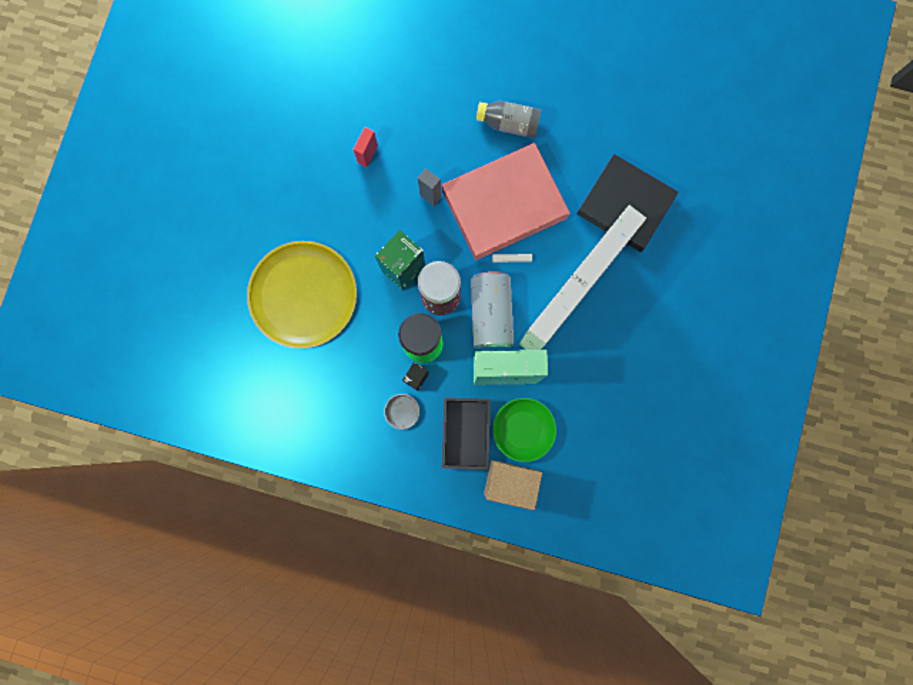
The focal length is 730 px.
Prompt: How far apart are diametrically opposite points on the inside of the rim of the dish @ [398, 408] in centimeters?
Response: 5.5 centimetres

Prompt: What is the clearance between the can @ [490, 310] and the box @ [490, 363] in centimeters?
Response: 2.0 centimetres

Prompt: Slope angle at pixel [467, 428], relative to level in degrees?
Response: 0°

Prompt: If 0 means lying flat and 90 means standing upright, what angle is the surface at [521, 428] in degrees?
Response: 0°

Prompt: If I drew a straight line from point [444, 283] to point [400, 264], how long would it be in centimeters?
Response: 7.7 centimetres

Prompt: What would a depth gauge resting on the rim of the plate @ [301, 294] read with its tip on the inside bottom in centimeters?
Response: 1.2 centimetres

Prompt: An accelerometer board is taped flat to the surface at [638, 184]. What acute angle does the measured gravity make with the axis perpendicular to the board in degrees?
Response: 0°

